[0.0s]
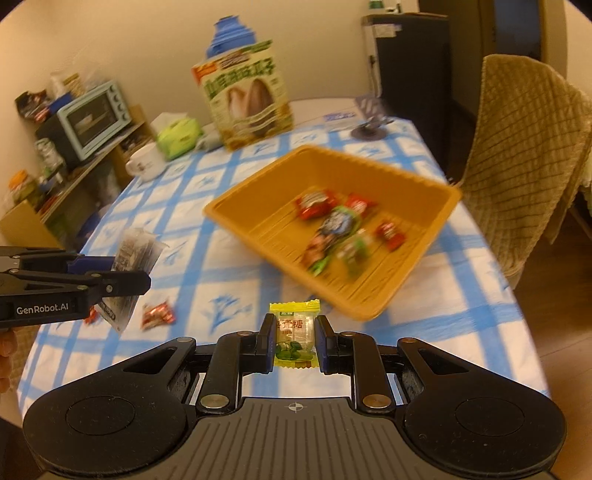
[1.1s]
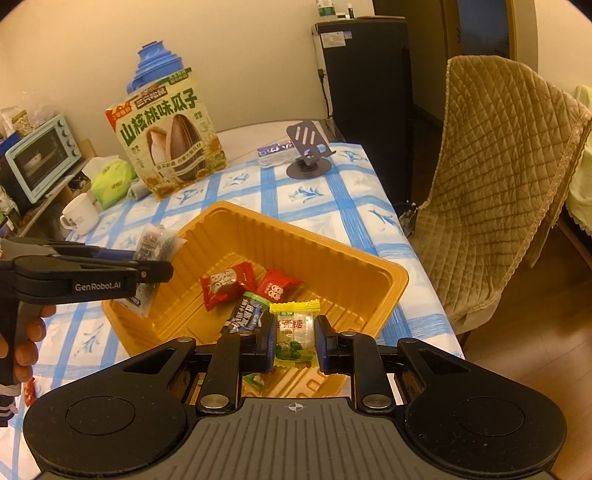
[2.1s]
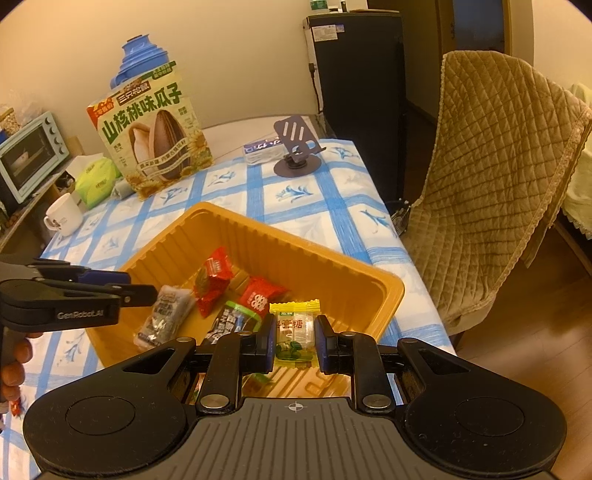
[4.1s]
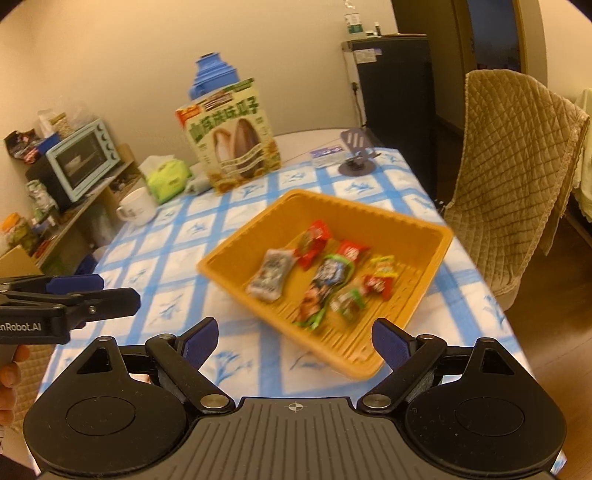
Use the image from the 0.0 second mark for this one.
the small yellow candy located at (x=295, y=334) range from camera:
13.1 centimetres
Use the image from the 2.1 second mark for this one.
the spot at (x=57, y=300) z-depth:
10.8 centimetres
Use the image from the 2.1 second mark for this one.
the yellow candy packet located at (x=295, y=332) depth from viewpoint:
13.2 centimetres
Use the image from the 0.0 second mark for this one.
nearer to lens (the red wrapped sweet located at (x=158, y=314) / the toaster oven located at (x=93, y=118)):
the red wrapped sweet
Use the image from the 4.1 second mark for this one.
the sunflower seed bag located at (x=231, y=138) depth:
59.5 centimetres
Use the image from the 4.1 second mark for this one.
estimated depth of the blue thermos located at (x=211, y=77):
57.4 centimetres
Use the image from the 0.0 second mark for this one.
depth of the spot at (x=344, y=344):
9.5 centimetres
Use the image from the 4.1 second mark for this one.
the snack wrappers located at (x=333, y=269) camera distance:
36.0 centimetres
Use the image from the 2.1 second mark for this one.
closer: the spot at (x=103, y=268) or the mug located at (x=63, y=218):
the spot at (x=103, y=268)
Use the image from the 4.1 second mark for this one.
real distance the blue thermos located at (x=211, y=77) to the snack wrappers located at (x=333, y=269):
57.7 centimetres
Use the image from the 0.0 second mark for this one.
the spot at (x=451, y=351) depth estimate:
22.8 centimetres
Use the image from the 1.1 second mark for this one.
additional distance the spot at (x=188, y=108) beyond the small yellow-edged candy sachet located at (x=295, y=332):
34.0 centimetres
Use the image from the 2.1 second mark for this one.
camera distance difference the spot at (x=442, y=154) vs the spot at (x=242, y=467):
61.9 centimetres
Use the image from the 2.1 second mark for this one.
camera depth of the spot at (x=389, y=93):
75.5 centimetres
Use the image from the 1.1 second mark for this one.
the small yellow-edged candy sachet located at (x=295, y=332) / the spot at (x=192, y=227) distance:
25.8 centimetres
